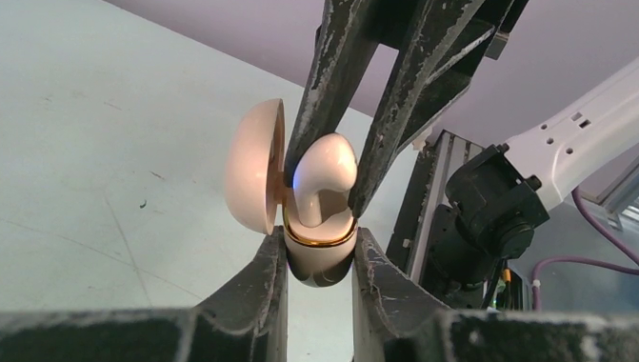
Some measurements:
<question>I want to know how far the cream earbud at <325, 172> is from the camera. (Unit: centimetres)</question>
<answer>10.2cm</answer>
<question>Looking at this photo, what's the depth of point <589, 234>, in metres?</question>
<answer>0.590m</answer>
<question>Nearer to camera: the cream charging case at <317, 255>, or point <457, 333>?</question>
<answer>Point <457, 333></answer>
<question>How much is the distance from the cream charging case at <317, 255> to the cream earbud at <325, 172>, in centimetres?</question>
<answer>2.6cm</answer>
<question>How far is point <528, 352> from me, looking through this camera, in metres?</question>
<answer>0.032m</answer>
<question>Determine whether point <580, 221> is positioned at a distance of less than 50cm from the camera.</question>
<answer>No</answer>
